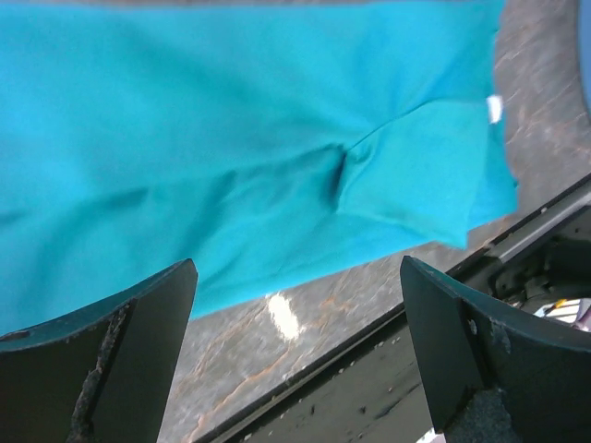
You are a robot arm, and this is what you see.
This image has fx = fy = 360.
Of the spot at (20, 424) and the spot at (319, 257), nearest the camera position is the spot at (20, 424).
Of the spot at (408, 17) and the spot at (114, 61), nearest the camera position is the spot at (114, 61).
Of the spot at (397, 29) and the spot at (374, 380), nearest the camera position is the spot at (397, 29).
